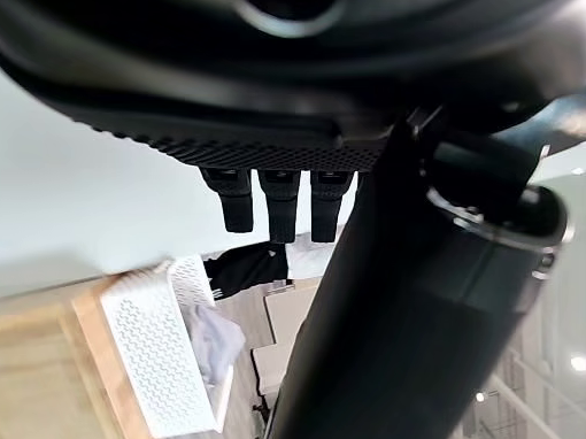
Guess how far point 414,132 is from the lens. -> I'd estimate 74 mm.
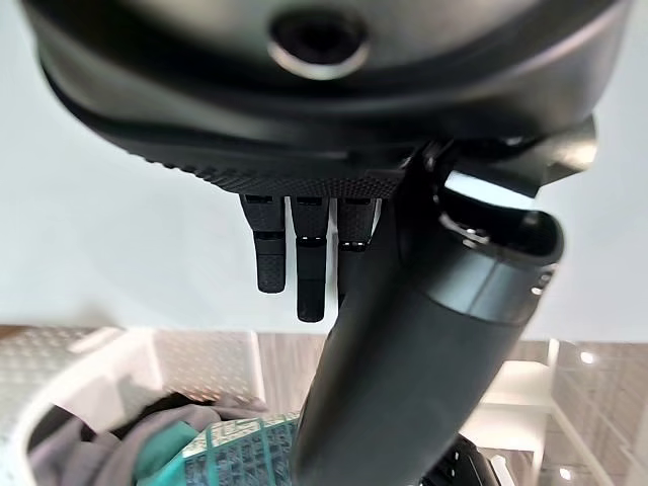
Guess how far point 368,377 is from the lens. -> I'd estimate 74 mm.
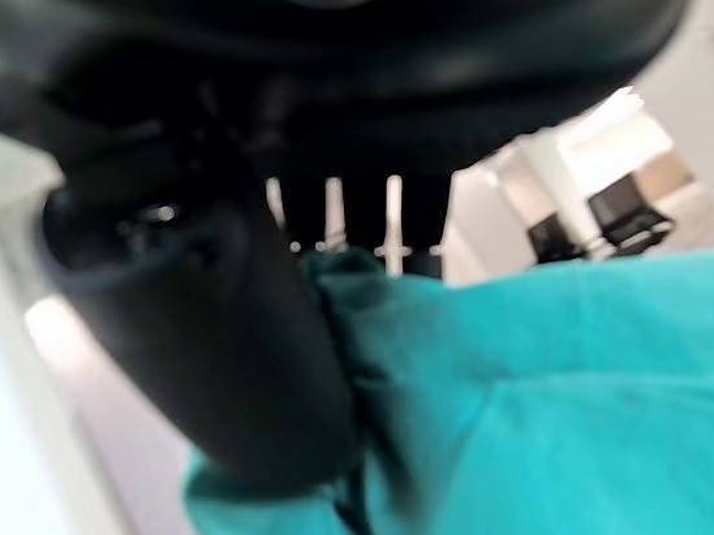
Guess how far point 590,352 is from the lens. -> I'd estimate 74 mm.
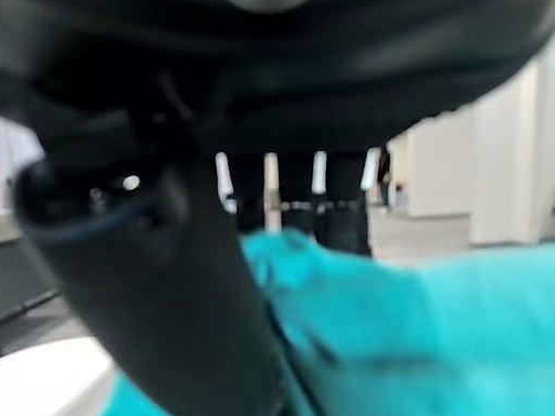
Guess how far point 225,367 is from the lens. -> I'd estimate 70 mm.
